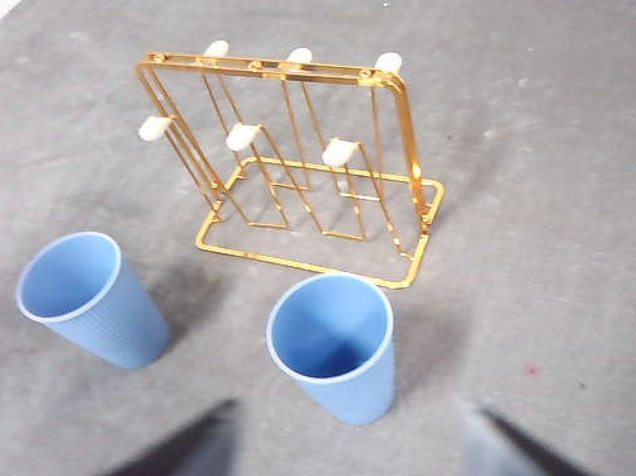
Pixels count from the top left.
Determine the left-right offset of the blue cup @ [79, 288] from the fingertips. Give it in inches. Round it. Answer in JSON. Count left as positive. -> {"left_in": 9}
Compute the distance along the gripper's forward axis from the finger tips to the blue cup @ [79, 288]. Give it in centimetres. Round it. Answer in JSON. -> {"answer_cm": 34}
